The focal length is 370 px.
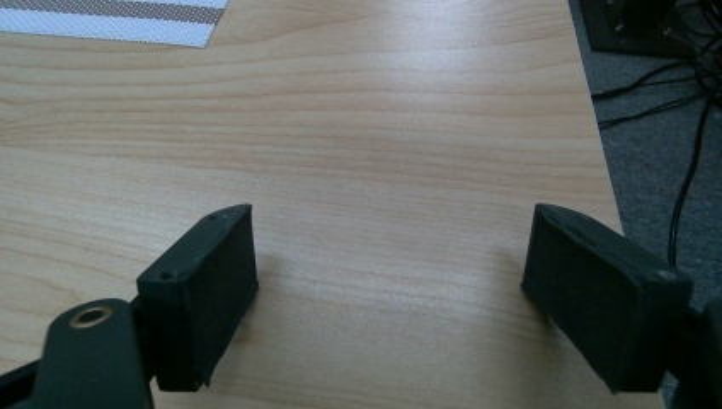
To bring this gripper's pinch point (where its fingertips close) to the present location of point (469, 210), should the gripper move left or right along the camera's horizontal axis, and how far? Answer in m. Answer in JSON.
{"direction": "right", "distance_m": 0.024}

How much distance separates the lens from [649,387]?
61mm

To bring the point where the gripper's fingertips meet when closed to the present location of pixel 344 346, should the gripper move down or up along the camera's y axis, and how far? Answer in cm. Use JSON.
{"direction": "down", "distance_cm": 3.0}

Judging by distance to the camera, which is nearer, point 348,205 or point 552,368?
point 552,368

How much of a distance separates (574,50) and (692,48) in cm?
134.3

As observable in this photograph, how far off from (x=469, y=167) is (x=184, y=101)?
10.4 centimetres

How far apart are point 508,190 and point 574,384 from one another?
5.6cm

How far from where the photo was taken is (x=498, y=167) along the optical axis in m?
0.120

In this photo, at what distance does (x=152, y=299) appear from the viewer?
60 millimetres

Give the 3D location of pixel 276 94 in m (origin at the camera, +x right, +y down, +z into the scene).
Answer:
(-0.031, -0.041, 0.137)

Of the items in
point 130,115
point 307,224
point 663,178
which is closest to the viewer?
point 307,224

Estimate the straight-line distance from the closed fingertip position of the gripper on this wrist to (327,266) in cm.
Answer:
2.3

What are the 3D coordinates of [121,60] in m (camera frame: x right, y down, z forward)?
(-0.095, -0.057, 0.147)

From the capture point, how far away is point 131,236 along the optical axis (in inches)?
4.32

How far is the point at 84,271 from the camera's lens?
0.104 m

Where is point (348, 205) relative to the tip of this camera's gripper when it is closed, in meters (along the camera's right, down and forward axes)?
(-0.013, -0.006, 0.002)

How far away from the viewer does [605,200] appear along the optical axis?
0.114 meters

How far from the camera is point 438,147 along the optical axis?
125mm

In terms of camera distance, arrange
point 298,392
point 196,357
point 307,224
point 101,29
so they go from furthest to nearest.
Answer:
point 101,29 > point 307,224 > point 298,392 > point 196,357

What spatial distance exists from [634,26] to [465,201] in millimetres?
1395

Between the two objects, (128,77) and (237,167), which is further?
(128,77)

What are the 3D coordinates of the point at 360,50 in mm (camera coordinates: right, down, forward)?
(0, -62, 148)

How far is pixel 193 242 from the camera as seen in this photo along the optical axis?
7.0cm

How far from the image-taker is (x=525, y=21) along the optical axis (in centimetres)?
15.7

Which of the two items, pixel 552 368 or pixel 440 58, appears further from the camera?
pixel 440 58

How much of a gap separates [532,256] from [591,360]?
0.024m

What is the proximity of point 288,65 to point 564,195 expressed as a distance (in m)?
0.109
